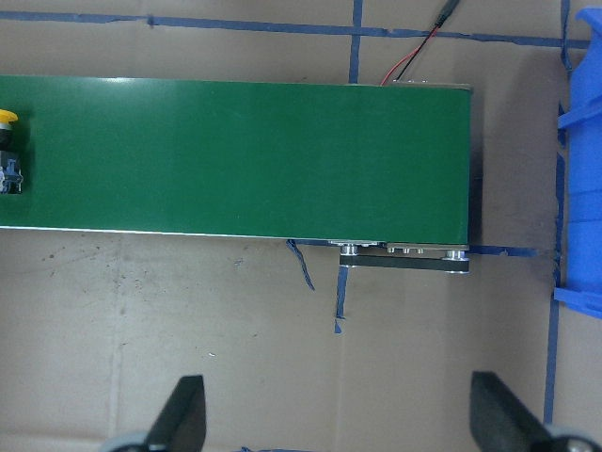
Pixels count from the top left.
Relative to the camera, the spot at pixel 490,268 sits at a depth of 48.8 cm.
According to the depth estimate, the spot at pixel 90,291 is 49.2 cm from the camera.
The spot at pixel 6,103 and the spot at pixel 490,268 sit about 53.1 cm from each other.
